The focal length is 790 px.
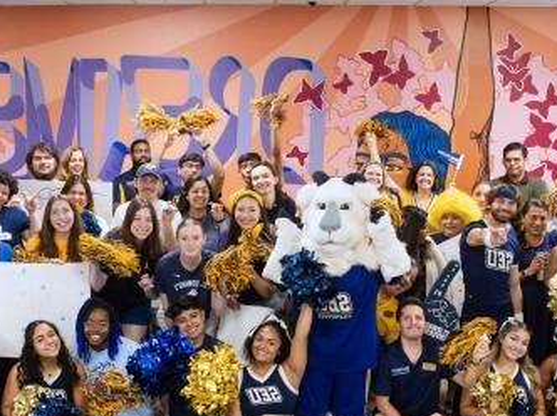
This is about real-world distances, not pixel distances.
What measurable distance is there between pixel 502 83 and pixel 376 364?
455cm

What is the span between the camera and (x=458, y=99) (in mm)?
7949

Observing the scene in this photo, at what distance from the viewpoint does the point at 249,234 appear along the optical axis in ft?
14.0

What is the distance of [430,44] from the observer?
787 centimetres

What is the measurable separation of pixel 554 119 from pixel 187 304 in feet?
17.7

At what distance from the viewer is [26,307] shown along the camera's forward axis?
398cm

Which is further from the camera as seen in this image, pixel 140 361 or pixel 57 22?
pixel 57 22

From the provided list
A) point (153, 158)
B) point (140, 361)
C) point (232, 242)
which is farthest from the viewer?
point (153, 158)

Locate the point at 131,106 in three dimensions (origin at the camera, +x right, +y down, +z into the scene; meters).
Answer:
(-1.45, -1.00, 7.75)

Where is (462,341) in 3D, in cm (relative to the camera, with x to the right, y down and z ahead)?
(95, 69, 423)

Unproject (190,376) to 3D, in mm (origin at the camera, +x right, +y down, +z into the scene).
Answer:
(-410, 785, 3657)

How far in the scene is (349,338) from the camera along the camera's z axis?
4022 mm

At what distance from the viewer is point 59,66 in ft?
25.2

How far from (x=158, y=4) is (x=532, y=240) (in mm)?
4336

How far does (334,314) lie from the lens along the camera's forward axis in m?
4.01

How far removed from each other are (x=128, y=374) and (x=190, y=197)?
3.99ft

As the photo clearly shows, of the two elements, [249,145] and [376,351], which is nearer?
[376,351]

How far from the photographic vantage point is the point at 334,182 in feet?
13.3

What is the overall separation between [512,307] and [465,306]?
0.25 m

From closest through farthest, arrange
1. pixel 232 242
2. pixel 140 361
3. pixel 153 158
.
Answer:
1. pixel 140 361
2. pixel 232 242
3. pixel 153 158

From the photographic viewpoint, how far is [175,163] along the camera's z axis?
7.68 m

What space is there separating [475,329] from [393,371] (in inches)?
18.7

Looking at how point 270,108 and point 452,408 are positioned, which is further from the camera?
point 270,108
